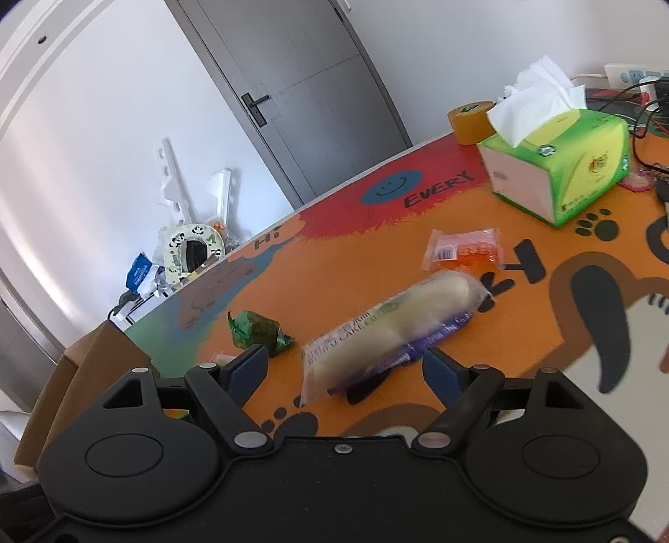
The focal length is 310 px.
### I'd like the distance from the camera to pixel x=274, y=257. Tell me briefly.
Roughly 17.2 inches from the viewpoint.

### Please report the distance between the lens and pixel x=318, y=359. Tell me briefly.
Roughly 7.4 inches.

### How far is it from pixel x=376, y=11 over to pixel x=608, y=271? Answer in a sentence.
It's about 62.3 inches.

